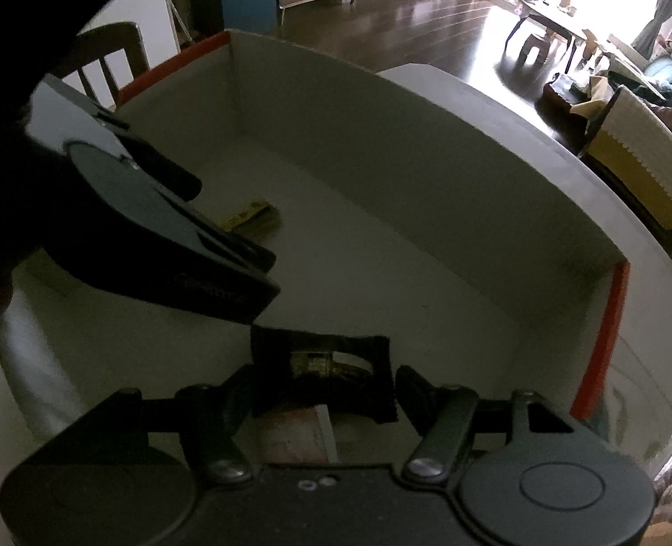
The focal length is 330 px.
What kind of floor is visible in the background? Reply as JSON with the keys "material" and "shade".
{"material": "wood", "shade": "dark"}

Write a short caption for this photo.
Gripper reaching into an open box

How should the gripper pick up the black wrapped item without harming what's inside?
Close the jaws gently around it and lift slowly, so the contents aren't crushed.

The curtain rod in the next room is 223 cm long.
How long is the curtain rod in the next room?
223 cm

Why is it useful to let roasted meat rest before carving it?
Resting helps the meat hold on to its juices, so it stays moist when sliced.

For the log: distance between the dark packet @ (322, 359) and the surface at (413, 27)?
273.7 cm

